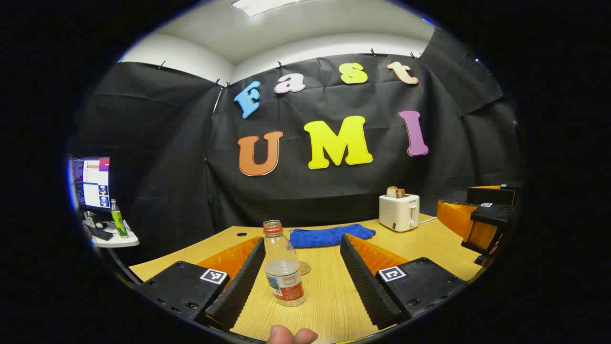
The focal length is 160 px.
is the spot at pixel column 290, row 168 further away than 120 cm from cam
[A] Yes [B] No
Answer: B
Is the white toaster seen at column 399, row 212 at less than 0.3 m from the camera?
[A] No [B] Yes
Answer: A
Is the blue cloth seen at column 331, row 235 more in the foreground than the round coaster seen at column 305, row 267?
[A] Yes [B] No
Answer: B
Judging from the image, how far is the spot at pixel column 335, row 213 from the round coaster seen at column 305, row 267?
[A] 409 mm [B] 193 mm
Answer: A
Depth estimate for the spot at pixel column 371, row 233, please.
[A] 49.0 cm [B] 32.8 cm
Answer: A
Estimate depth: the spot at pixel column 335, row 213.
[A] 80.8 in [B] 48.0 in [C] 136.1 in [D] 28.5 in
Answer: D
